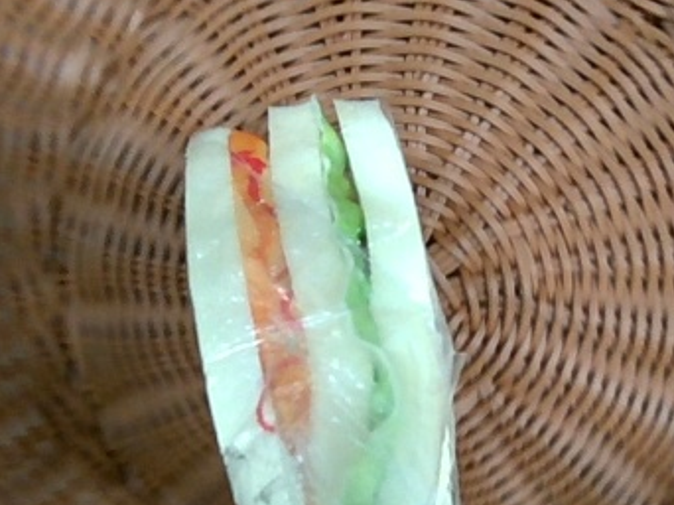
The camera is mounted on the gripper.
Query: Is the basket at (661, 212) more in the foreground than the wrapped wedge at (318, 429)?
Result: nope
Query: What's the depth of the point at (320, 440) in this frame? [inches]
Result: 5.3
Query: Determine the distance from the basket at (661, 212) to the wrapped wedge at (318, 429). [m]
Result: 0.134
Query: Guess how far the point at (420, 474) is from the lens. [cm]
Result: 13.3
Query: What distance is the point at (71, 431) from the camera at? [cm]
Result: 24.9
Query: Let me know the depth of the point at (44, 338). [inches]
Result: 9.8
